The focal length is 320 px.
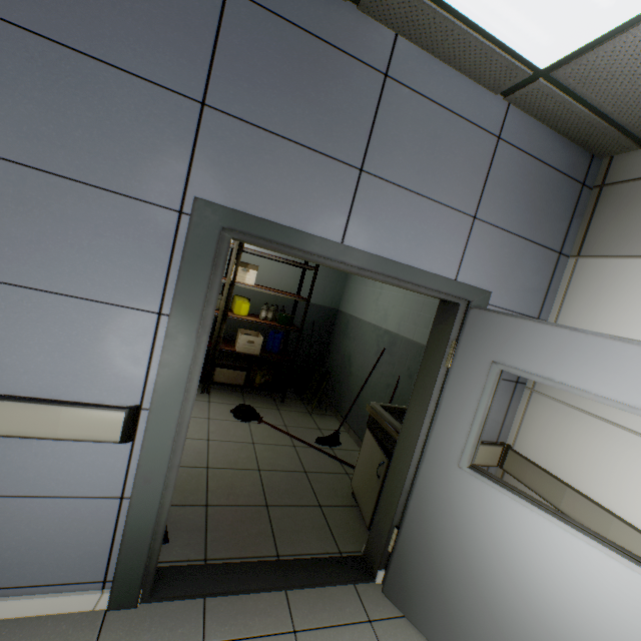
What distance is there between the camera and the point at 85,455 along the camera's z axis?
1.56m

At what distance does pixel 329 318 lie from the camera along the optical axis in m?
5.88

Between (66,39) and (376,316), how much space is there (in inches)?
155

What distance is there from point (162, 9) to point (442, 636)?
3.50 meters

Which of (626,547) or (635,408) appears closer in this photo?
(635,408)

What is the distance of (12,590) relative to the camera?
156 centimetres

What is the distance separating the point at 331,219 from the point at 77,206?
1150mm

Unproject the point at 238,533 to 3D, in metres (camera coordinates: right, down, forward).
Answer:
(-0.61, 1.60, 2.41)

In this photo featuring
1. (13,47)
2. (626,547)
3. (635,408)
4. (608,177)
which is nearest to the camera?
(13,47)

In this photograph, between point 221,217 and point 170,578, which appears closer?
point 221,217

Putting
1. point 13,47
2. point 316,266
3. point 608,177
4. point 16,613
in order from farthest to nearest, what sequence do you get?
point 316,266, point 608,177, point 16,613, point 13,47

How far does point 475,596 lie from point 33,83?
127 inches

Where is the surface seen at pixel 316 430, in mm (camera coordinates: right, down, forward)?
(-49, 1525, 4457)

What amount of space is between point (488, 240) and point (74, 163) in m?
2.24

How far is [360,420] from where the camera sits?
4422 mm

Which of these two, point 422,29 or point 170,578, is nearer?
point 422,29

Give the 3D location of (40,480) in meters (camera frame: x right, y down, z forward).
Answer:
(-1.32, 0.75, 1.51)

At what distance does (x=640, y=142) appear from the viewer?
1.99 m

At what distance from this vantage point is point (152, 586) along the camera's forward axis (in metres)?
1.78

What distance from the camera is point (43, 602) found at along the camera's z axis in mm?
1602

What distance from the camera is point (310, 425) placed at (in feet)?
15.0

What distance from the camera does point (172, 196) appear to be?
1470 mm

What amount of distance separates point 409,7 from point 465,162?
0.80m
